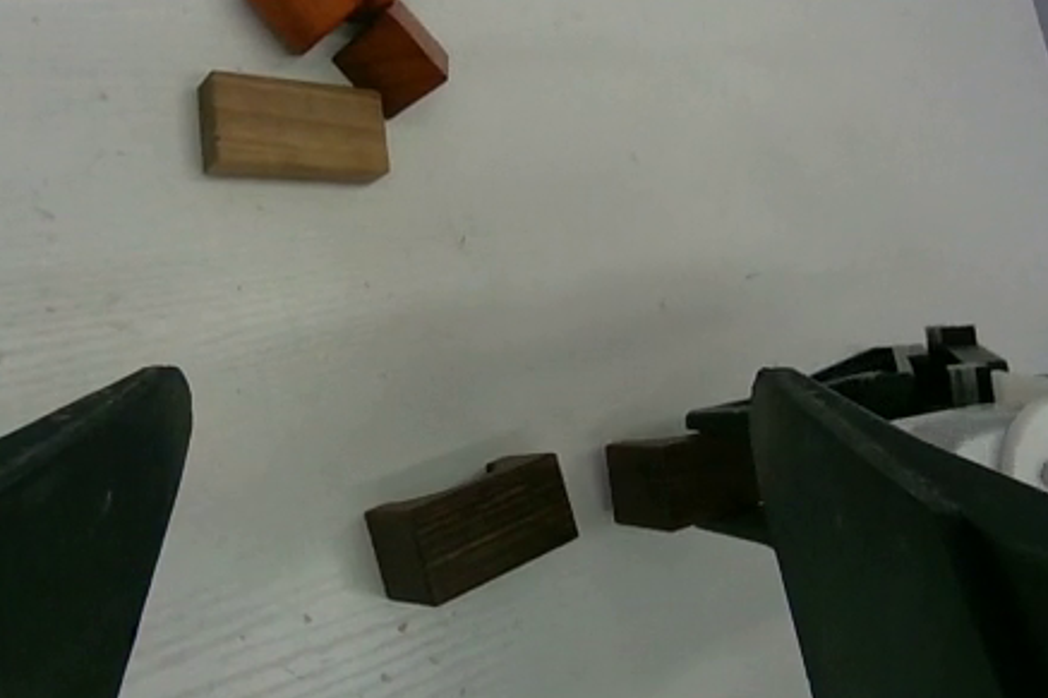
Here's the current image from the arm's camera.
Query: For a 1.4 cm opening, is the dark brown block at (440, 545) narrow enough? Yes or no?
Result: No
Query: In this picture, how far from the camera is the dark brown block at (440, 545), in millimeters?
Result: About 281 mm
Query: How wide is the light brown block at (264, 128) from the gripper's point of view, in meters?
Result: About 0.031 m
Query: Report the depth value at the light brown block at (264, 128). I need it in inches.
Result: About 11.6 in
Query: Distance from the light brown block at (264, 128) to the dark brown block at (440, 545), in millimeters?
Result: About 140 mm
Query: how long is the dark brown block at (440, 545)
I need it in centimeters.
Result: About 6.5 cm
